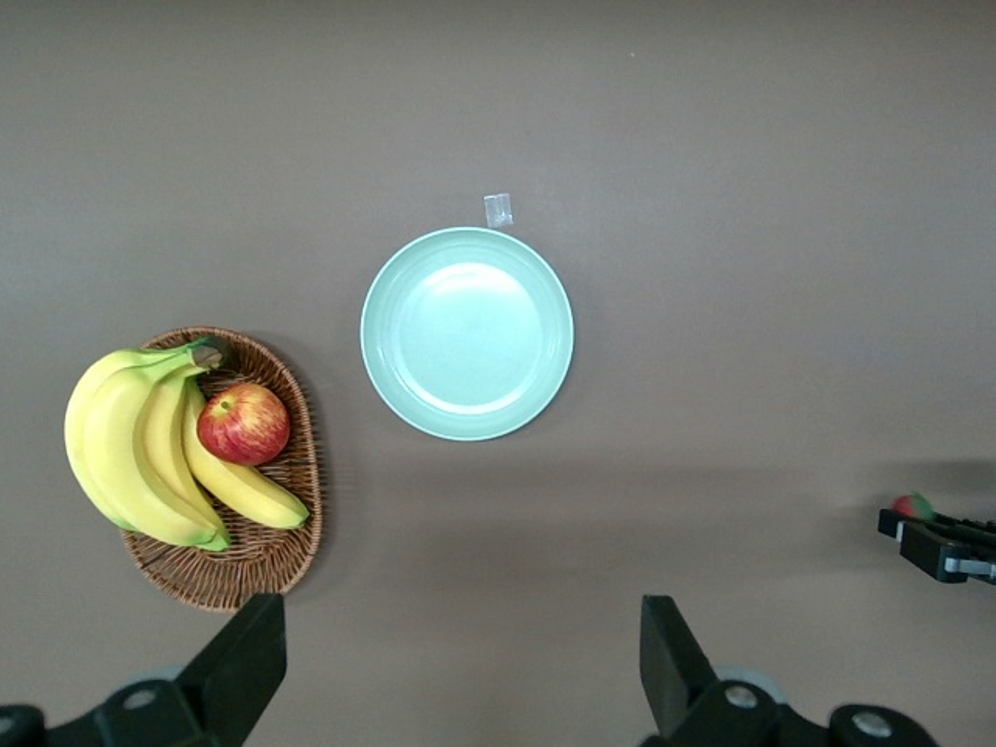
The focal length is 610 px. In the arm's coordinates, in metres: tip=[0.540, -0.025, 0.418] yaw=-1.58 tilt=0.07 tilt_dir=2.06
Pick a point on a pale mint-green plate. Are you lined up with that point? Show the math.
Pale mint-green plate: pixel (469, 333)
Spot straight below the gripper: (518, 393)
Gap right in the picture ≈ -0.046 m
Gap up in the picture ≈ 0.057 m
Picture right, in the arm's axes = (cos(yaw), sin(yaw)) = (cos(-1.58), sin(-1.58)) = (-0.009, -1.000)
Picture up, in the arm's axes = (-sin(yaw), cos(yaw)) = (1.000, -0.009)
Move = gap right × picture right + gap up × picture up = -0.046 × (-0.009, -1.000) + 0.057 × (1.000, -0.009) = (0.057, 0.045) m
Target = tip + move = (0.540, -0.025) + (0.057, 0.045) = (0.597, 0.020) m
Length of the move = √(0.057² + 0.045²) = 0.073 m
Lined up (within 0.02 m)? 0.073 ≥ 0.02, so no
